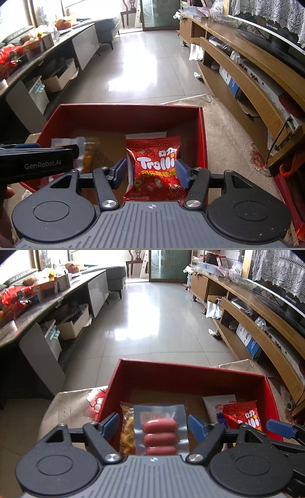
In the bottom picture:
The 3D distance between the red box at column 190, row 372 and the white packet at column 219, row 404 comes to 8 centimetres.
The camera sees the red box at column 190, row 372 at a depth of 23 centimetres.
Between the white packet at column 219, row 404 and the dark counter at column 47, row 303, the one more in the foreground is the white packet.
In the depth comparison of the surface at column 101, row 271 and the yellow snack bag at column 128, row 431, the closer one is the yellow snack bag at column 128, row 431.
